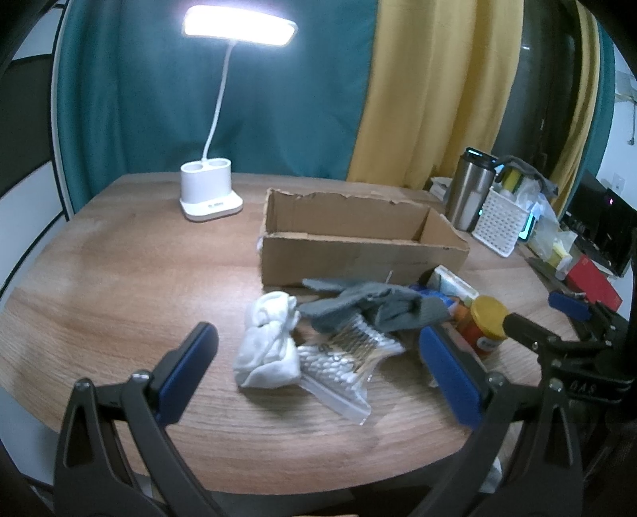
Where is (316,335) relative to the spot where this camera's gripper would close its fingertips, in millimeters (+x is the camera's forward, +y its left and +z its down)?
(101, 0, 40)

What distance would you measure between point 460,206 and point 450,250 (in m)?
0.246

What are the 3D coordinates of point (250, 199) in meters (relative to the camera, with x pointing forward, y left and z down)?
(0.443, 0.126, -0.112)

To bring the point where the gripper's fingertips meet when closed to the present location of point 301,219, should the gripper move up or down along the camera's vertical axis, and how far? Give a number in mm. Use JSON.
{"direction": "up", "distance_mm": 92}

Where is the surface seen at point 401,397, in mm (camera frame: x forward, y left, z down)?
(185, -76, 124)

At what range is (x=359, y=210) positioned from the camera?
357 millimetres

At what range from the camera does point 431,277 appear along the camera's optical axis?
27.5 cm

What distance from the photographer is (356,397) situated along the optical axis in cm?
16.1

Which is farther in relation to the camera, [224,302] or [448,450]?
[224,302]

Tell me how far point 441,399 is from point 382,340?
0.090m

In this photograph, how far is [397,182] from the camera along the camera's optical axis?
2.025ft

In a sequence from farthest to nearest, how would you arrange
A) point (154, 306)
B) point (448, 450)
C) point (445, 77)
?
1. point (445, 77)
2. point (154, 306)
3. point (448, 450)

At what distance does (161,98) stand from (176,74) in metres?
0.066

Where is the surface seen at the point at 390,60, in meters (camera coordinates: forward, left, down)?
(0.386, -0.159, -0.429)

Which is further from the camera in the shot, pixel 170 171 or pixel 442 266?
pixel 170 171

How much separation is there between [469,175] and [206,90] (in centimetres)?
57.3

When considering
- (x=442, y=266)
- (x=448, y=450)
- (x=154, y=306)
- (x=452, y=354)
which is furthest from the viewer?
(x=442, y=266)

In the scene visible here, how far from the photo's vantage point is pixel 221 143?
1.611ft

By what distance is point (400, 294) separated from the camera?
208 mm

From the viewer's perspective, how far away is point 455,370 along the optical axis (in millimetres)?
73

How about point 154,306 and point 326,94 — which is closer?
point 154,306

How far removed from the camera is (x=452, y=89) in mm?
464

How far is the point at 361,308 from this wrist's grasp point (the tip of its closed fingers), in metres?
0.095

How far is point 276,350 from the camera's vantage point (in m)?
0.171

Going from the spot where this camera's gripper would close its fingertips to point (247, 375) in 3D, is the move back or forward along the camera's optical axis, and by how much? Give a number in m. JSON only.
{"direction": "forward", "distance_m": 0.040}

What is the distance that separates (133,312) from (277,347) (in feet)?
0.560

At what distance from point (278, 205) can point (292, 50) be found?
352 millimetres
